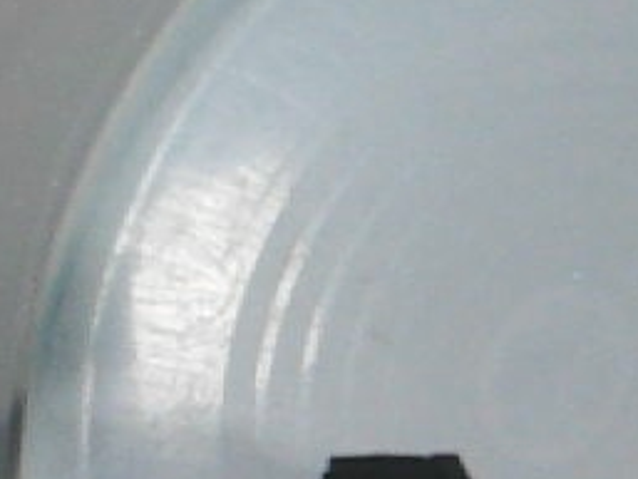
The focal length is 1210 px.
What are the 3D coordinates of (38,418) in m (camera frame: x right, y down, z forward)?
(-0.037, 0.024, 0.159)

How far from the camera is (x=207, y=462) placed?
0.569ft

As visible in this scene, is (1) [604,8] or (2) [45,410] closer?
(2) [45,410]

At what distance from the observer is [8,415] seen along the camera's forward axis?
6.33 inches

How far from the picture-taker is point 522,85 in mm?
190

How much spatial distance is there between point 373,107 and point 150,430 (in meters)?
0.056

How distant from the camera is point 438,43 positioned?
0.181 m

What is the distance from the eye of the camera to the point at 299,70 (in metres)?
0.171

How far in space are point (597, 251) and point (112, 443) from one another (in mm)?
85

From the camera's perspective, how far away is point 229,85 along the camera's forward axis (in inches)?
6.53

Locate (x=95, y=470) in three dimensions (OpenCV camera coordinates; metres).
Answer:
(-0.031, 0.032, 0.165)

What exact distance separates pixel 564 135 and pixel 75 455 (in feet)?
0.294

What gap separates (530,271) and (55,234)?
0.077m

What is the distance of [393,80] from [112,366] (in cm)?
5.7

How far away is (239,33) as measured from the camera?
0.542 ft

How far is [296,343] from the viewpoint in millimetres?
178

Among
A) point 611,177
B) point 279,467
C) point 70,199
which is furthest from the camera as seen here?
point 611,177

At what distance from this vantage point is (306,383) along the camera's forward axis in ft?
0.589

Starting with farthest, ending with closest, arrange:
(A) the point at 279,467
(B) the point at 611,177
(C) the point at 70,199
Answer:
(B) the point at 611,177 > (A) the point at 279,467 > (C) the point at 70,199

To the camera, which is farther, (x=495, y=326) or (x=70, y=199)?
(x=495, y=326)

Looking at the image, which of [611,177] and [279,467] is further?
[611,177]

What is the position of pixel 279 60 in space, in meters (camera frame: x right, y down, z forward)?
(-0.005, -0.025, 0.169)
